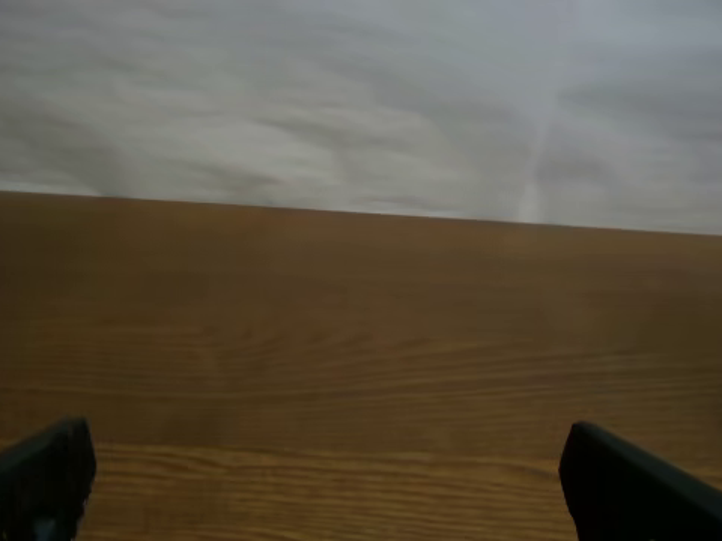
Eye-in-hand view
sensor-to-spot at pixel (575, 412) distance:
36.6 cm
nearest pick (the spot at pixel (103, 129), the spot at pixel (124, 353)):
the spot at pixel (124, 353)
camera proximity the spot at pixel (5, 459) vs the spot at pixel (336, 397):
the spot at pixel (5, 459)
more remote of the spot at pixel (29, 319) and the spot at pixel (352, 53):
the spot at pixel (352, 53)
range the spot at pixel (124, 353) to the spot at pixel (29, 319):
9.9 cm
